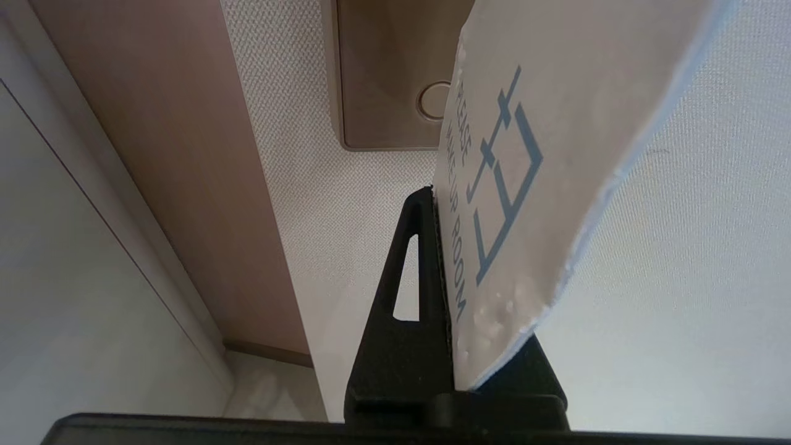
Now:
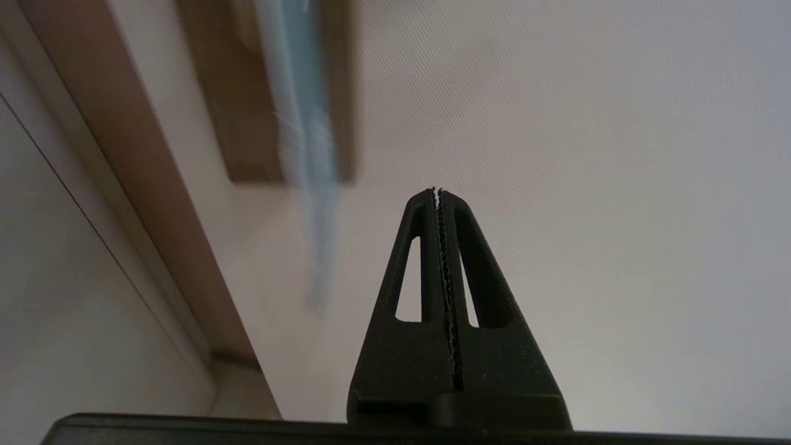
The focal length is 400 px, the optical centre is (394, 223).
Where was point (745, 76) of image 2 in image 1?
out of view
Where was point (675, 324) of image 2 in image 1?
out of view
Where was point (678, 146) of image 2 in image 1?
out of view
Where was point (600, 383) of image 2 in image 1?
[724, 376]
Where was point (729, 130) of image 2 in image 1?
out of view
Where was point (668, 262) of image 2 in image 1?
out of view
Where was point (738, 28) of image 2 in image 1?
out of view
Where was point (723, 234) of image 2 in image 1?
out of view
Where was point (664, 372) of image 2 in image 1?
out of view
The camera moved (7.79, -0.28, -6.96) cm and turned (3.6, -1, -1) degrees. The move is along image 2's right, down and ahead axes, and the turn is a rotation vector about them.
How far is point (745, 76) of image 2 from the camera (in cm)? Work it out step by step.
In image 1: out of view, so can't triangulate
Depth by eye ≈ 15.7 cm
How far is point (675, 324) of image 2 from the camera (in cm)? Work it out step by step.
In image 1: out of view, so can't triangulate
Depth by eye ≈ 30.1 cm
